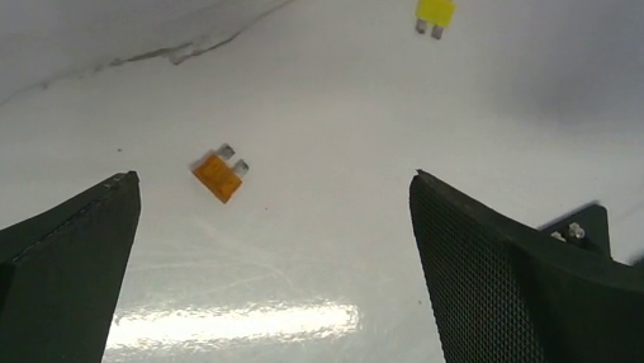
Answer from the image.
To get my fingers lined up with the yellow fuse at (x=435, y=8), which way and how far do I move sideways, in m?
I'd say 0.085 meters to the right.
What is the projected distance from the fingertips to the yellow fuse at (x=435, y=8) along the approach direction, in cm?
Approx. 11.3 centimeters.
